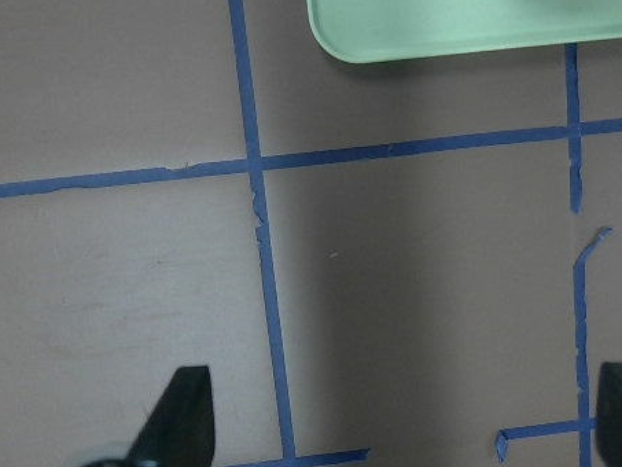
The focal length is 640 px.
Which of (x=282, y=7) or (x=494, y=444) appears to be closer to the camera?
(x=282, y=7)

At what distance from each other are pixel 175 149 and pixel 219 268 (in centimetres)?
9.2

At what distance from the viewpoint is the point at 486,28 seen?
44.7 centimetres

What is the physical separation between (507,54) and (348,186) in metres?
0.149

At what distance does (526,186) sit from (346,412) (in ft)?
0.728

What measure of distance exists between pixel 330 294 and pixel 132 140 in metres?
0.180

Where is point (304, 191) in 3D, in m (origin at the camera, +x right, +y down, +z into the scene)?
(-0.005, -0.031, 0.469)

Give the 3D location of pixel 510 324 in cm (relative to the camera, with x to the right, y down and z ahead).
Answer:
(15.4, 7.1, 49.0)

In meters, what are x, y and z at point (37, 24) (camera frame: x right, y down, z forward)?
(-0.185, -0.142, 0.447)

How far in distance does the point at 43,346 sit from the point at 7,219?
0.096 metres

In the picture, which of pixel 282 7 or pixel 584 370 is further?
pixel 584 370

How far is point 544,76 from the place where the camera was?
0.456 meters

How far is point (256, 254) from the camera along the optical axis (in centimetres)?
47.7

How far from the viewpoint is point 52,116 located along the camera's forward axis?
45.8 centimetres

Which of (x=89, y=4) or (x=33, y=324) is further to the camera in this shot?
(x=33, y=324)

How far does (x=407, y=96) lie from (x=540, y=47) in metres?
0.103

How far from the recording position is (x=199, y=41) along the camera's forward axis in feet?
1.477

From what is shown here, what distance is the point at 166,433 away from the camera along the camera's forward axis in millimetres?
117

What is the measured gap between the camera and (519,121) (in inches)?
18.17

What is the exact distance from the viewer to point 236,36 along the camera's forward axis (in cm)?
45.0

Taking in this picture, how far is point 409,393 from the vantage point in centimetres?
49.9
